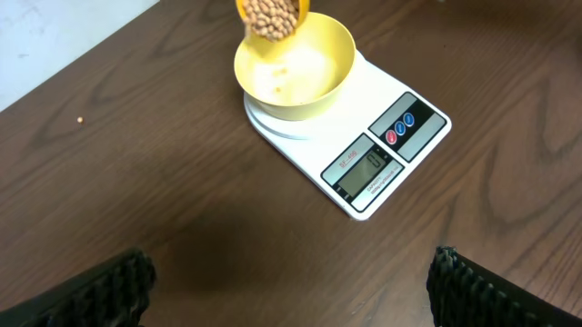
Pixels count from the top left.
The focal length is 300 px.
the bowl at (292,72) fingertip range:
263 mm
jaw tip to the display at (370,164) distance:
219 mm
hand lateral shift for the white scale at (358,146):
right 68 mm
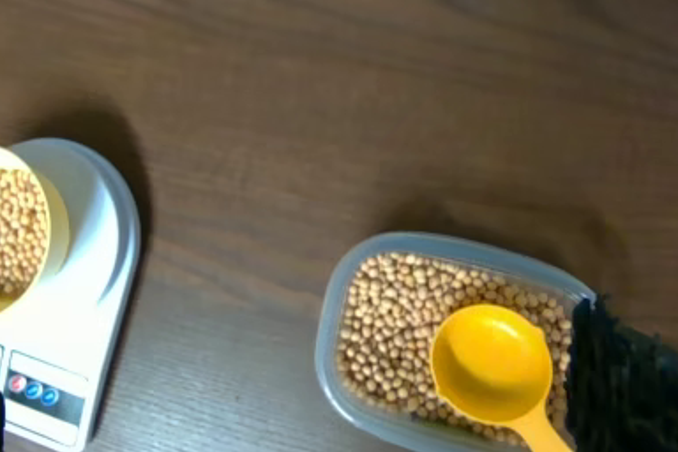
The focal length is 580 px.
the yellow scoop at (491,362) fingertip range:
283 mm
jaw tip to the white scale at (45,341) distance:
375 mm
